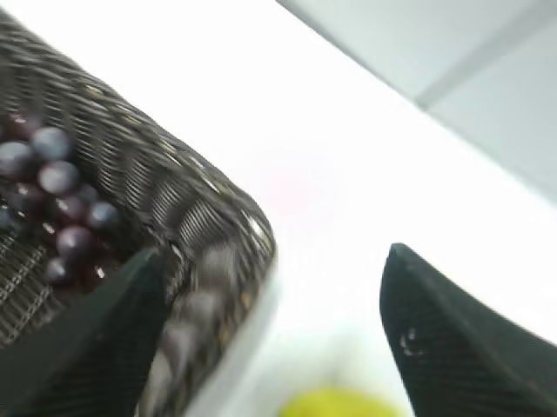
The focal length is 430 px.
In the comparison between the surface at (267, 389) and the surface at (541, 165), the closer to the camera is the surface at (267, 389).
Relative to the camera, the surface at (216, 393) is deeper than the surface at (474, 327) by 192 mm.
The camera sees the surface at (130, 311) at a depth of 94 mm.
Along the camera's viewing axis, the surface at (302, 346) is 285 mm out.
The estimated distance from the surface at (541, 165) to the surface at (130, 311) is 352 mm.
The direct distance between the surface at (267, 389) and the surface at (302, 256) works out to 89 mm.
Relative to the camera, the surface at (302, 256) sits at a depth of 303 mm.
